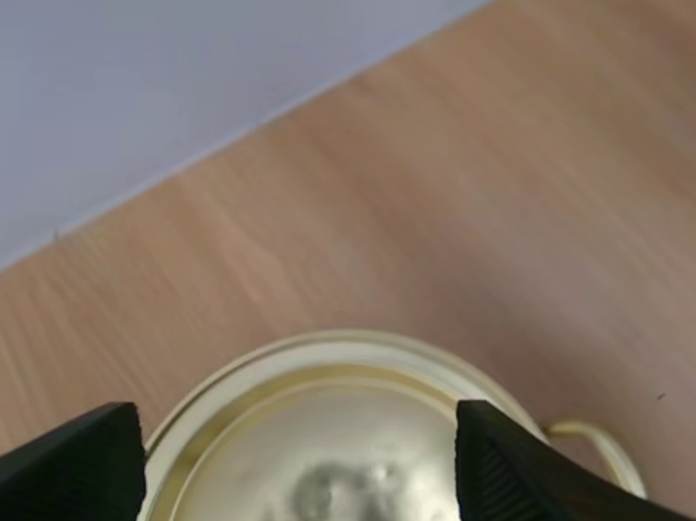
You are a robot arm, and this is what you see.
Of point column 610, row 298 and point column 241, row 362, which one is farther from the camera? Answer in a sentence.
=> Of point column 241, row 362 and point column 610, row 298, the camera is farther from point column 610, row 298.
Which one is deeper in the image, point column 477, row 358 or point column 444, row 401? Answer in a sentence.
=> Of the two, point column 444, row 401 and point column 477, row 358, the farther is point column 477, row 358.
i need the depth for point column 32, row 495
Answer in a sentence.
=> The camera sees point column 32, row 495 at a depth of 0.079m.
What's nearer the camera in this picture, point column 686, row 95 or point column 3, row 191? Answer in a sentence.
=> Comparing how far point column 686, row 95 and point column 3, row 191 are from the camera, the nearer is point column 3, row 191.
